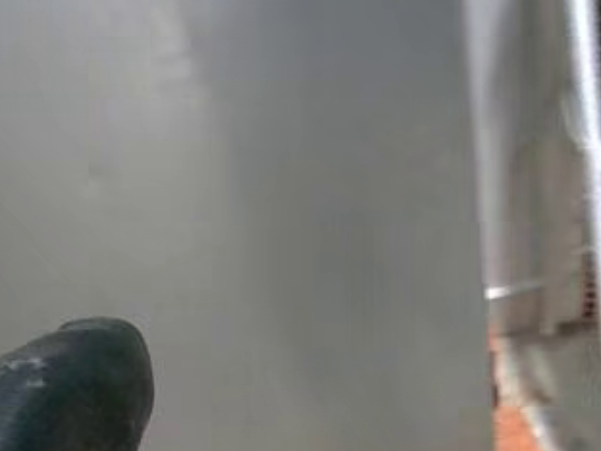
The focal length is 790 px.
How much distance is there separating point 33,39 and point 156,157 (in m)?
0.09

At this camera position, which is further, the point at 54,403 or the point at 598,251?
the point at 598,251

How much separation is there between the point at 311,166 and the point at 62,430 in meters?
0.41

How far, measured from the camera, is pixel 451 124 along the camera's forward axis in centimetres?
47.8

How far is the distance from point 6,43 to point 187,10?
9.2cm

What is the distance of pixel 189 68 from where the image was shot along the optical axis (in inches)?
17.09

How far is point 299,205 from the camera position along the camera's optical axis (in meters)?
0.49

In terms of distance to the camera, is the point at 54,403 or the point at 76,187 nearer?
the point at 54,403

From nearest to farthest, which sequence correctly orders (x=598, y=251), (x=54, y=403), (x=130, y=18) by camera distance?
(x=54, y=403) → (x=130, y=18) → (x=598, y=251)

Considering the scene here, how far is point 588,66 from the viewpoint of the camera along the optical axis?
2.560 feet

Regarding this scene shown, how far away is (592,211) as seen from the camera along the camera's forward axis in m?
0.79

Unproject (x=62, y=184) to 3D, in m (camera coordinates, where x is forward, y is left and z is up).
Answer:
(0.455, 0.134, 0.022)

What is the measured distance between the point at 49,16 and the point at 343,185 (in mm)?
187

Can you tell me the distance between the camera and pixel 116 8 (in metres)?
0.41

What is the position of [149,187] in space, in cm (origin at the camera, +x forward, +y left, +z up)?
(46.4, 8.7, 2.1)

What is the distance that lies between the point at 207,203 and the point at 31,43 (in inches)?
5.00

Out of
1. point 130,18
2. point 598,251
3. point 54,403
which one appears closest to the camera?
point 54,403

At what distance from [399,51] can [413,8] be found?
2.4cm

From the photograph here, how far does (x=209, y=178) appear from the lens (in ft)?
1.53

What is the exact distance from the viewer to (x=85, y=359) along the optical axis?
0.271 ft

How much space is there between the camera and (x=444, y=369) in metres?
0.58

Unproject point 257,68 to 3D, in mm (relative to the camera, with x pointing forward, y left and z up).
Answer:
(440, 23, 84)
